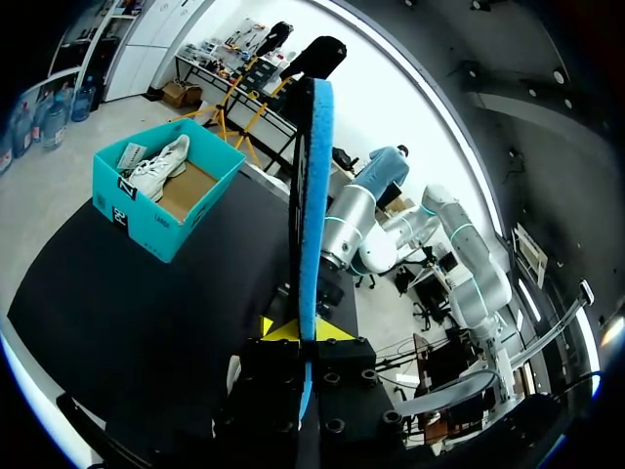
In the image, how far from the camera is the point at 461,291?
1.380ft

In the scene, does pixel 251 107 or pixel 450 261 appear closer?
pixel 251 107

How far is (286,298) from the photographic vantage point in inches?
15.21

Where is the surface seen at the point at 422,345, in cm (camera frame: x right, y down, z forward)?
(74.4, 70.1, 109.0)

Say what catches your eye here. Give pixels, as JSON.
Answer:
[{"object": "teal box", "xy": [161, 200]}, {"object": "insole", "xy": [314, 195]}]

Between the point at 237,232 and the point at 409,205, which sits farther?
the point at 409,205

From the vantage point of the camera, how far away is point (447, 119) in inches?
81.30

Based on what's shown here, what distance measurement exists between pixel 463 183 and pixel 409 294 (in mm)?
2417

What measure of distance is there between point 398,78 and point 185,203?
3.156 m

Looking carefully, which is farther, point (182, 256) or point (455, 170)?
point (455, 170)

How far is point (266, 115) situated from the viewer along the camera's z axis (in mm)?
2712

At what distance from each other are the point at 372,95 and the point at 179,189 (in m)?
2.908

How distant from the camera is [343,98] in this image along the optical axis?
2.409 metres

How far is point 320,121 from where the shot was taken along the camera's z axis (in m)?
0.055

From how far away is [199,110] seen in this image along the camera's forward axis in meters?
1.953

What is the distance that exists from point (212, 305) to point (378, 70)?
3241mm

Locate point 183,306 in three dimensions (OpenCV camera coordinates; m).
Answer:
(-0.280, 0.147, 0.376)

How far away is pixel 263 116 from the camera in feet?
8.922
